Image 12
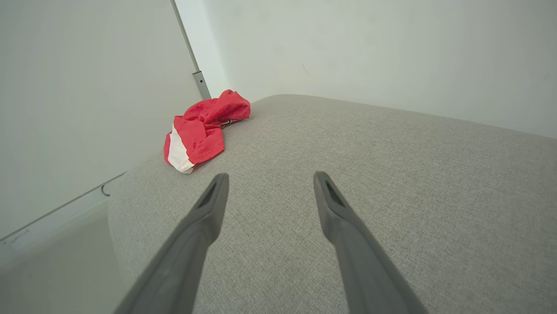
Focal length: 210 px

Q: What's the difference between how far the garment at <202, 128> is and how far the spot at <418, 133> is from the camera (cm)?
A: 12.8
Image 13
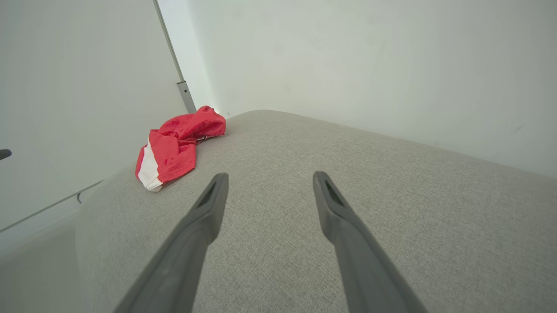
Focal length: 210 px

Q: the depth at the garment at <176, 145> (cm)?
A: 41.5
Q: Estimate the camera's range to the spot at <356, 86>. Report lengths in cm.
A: 55.5
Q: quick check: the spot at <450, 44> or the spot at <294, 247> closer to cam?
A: spot at <294, 247>
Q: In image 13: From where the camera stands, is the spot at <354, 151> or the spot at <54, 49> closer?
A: spot at <354, 151>
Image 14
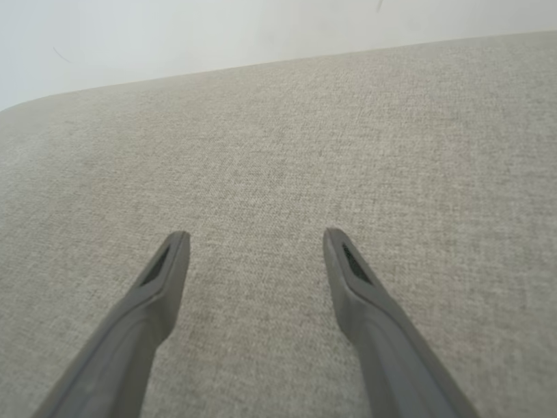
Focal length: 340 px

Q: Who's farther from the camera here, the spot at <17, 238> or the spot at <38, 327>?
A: spot at <17, 238>
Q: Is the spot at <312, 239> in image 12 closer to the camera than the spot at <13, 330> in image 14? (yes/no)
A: no
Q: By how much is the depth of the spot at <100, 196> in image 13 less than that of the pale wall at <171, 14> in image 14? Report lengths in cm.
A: 12.4
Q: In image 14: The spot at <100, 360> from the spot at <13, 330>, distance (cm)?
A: 9.9
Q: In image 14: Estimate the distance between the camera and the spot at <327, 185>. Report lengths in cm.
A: 15.6
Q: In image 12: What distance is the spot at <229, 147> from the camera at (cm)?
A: 37.8
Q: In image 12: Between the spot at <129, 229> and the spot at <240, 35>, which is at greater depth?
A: spot at <240, 35>
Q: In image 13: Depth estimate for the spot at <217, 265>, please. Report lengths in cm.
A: 21.8
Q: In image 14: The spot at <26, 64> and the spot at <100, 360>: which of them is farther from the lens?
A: spot at <26, 64>
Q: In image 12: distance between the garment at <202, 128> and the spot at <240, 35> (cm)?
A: 64.5
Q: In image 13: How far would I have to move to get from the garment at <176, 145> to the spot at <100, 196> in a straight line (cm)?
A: 16.2
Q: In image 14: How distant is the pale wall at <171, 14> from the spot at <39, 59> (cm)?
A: 34.0
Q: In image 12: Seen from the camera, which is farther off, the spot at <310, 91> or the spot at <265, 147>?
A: spot at <310, 91>
